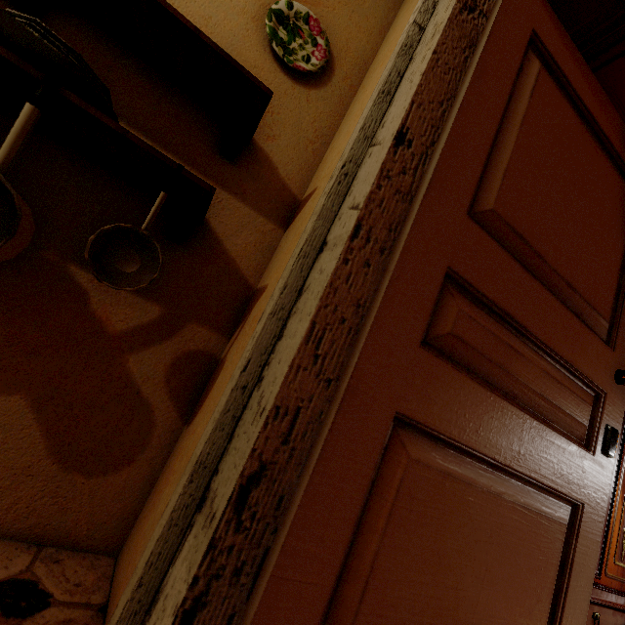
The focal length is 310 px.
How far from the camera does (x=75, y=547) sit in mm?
974

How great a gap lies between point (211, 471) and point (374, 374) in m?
0.40

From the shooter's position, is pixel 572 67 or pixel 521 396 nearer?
pixel 521 396

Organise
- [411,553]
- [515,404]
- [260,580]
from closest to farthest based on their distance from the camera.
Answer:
1. [260,580]
2. [411,553]
3. [515,404]

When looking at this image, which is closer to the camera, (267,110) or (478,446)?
(478,446)

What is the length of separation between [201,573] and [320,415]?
321 millimetres

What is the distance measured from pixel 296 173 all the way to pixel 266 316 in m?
0.86

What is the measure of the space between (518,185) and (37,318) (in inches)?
57.9

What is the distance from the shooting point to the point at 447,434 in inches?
28.7

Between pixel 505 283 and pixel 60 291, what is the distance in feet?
4.33

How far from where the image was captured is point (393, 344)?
0.67 metres

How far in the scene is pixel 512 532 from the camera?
0.82 metres

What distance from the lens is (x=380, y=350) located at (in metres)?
0.65

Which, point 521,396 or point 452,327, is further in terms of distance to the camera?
point 521,396

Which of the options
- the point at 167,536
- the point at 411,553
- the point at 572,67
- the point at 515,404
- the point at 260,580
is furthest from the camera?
the point at 572,67

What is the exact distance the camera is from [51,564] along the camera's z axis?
34.9 inches

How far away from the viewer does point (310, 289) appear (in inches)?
27.9

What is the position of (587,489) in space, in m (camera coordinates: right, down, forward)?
(0.86, 0.56, 0.98)

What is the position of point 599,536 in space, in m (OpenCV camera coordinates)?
(0.92, 0.72, 1.00)

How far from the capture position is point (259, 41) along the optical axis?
4.26 ft

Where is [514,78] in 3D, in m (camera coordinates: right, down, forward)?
(0.58, -0.67, 0.89)

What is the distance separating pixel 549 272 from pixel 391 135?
0.64 metres

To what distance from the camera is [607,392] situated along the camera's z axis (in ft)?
3.48
